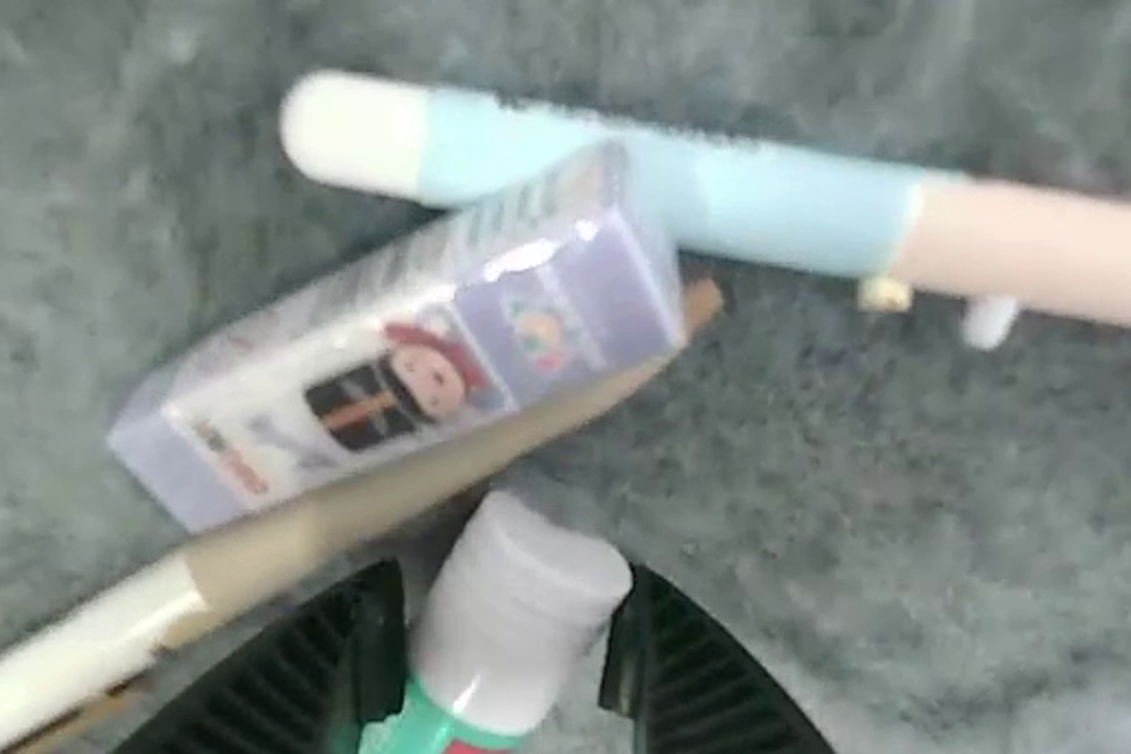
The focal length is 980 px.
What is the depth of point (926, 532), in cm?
12.4
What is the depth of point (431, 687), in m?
0.129
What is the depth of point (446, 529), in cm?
13.6
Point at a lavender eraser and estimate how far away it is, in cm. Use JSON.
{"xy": [538, 291], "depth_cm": 9.4}
